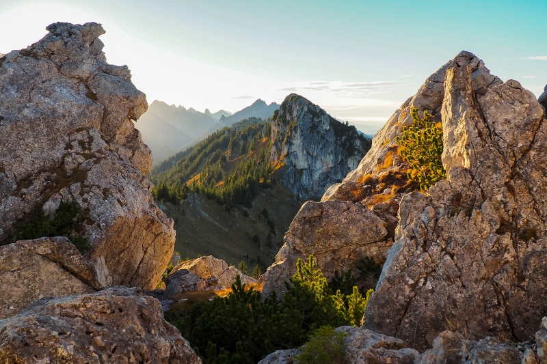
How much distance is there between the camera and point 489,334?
58.5 ft

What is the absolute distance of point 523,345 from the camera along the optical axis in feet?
35.9

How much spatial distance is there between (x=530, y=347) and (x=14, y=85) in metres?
46.6

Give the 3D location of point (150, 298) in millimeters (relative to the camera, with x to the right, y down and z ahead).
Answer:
(-4570, 4353, 13062)

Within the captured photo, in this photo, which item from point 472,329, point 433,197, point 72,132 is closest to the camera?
point 472,329

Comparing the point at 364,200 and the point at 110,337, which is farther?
the point at 364,200

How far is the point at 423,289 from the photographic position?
19562 millimetres

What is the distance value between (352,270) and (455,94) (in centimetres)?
1702

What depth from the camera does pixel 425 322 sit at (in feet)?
62.2

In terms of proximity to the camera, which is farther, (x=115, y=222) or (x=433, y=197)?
(x=115, y=222)

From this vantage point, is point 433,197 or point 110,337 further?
point 433,197

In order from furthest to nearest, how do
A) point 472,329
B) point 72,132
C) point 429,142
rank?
point 72,132
point 429,142
point 472,329

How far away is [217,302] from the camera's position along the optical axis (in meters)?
21.8

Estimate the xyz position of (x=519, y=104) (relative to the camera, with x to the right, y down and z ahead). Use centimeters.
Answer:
(1485, -466, 2114)

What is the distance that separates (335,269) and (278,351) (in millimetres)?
18860

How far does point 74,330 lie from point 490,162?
73.2 feet

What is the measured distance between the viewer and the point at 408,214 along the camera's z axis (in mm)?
23078

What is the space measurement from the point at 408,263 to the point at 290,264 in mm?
13785

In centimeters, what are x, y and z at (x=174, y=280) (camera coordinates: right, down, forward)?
(-1342, 1328, 4731)

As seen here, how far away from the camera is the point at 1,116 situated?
114 ft

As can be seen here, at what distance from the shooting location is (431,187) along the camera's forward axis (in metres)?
22.2

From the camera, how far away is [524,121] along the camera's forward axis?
20688mm

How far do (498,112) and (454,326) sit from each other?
13083mm
